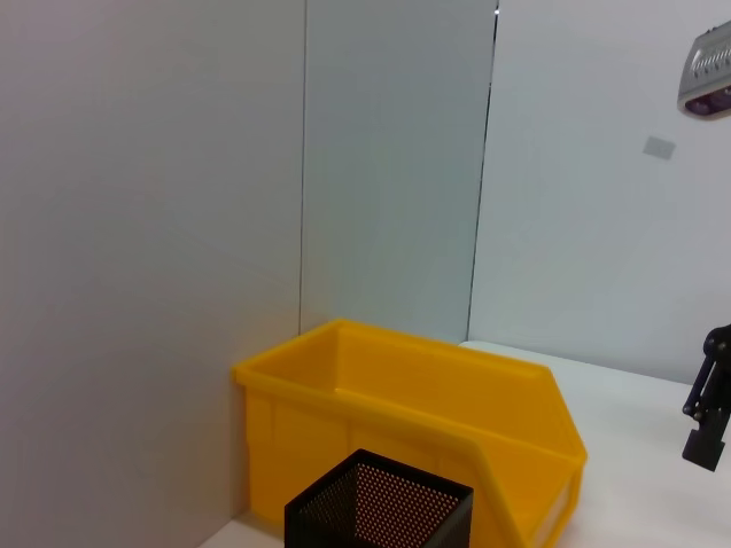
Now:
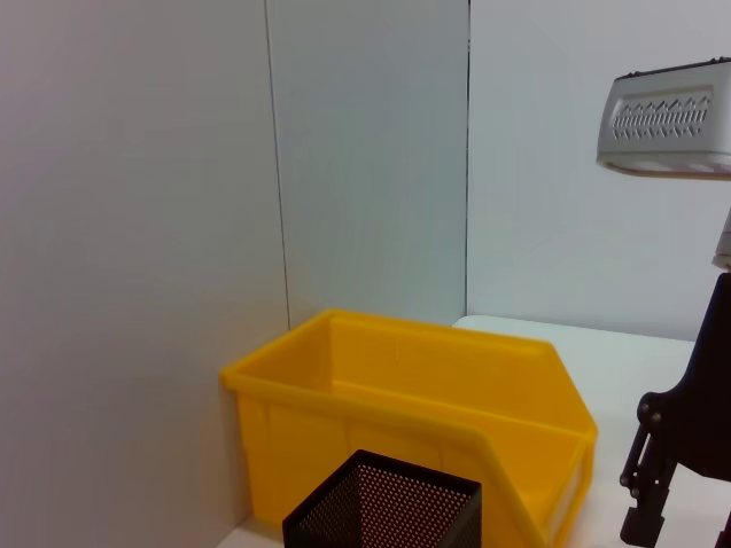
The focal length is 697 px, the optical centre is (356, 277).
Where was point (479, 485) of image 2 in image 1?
[470, 490]
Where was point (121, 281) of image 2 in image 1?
[150, 271]
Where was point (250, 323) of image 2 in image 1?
[264, 324]
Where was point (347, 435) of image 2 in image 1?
[348, 436]
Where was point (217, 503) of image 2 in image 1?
[217, 494]
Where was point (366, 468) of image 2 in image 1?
[365, 467]
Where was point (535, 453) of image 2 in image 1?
[525, 472]
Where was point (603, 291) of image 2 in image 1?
[603, 327]
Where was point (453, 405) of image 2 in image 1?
[450, 420]
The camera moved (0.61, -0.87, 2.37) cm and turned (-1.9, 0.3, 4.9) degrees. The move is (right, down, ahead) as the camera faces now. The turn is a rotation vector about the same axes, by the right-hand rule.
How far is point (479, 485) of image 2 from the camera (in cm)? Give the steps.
Match in image 1: (470, 490)
Lens distortion: small
Corrected for the turn = (470, 490) rotated by (1.9, -0.3, -4.9) degrees = (482, 455)
Parallax in y = 455 - 485 = -30 px
Pixels from centre = 455 - 277 = 178 px
Depth = (focal length × move down - pixels from centre × move ahead) / parallax = (697 × (-0.87) - 178 × 2.37) / (-30) = (-606.39 - 421.86) / (-30) = -1028.25 / (-30) = 34.3 cm
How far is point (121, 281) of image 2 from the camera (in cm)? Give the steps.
Match in image 1: (150, 271)
Lens distortion: small
Corrected for the turn = (150, 271) rotated by (1.9, -0.3, -4.9) degrees = (145, 266)
Parallax in x = 145 - 121 = 24 px
Pixels from centre = 145 - 356 = -211 px
Depth = (focal length × move right - pixels from centre × move ahead) / parallax = (697 × 0.61 - (-211) × 2.37) / 24 = (425.17 - (-500.07)) / 24 = 925.24 / 24 = 38.6 cm
